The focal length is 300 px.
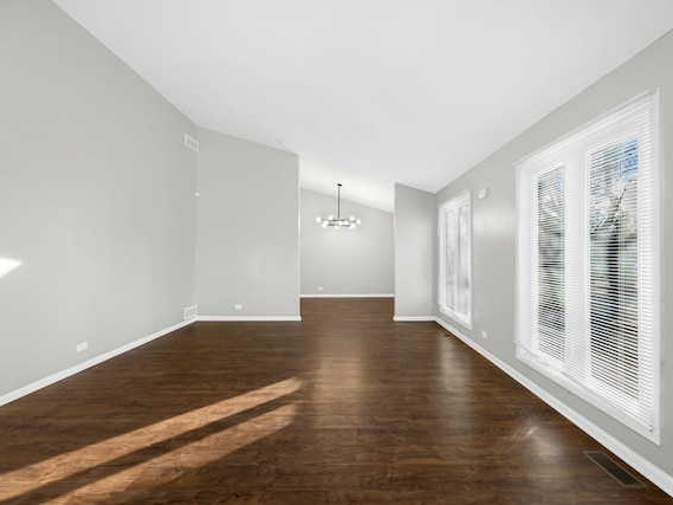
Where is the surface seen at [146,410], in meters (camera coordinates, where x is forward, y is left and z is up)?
(2.56, 1.60, -1.33)

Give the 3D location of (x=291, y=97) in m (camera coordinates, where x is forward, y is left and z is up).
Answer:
(3.99, 0.59, 2.06)

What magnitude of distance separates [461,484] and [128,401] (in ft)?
9.12

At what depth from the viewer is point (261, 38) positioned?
2951 millimetres

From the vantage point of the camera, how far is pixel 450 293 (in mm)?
5590

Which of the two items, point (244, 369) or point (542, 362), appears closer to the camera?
point (542, 362)

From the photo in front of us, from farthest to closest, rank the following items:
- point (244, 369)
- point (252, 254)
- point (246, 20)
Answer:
1. point (252, 254)
2. point (244, 369)
3. point (246, 20)

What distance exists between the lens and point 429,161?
4.54 metres

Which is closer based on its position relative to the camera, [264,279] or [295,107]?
[295,107]

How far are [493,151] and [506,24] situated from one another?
2.08 meters

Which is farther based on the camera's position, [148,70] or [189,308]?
[189,308]

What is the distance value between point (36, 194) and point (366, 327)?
190 inches

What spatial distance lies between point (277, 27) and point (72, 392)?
12.9ft

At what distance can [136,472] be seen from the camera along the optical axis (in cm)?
182

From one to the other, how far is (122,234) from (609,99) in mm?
5261

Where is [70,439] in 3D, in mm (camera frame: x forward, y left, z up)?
(2166, 1885, -1325)

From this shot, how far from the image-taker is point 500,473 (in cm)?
179

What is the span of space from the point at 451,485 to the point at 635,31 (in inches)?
110

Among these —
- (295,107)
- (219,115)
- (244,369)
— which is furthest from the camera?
(219,115)

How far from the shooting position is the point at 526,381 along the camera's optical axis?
2.95 meters

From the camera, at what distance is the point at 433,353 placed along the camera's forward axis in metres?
4.07

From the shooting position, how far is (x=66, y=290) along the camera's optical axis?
3.27 m

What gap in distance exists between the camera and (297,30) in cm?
269
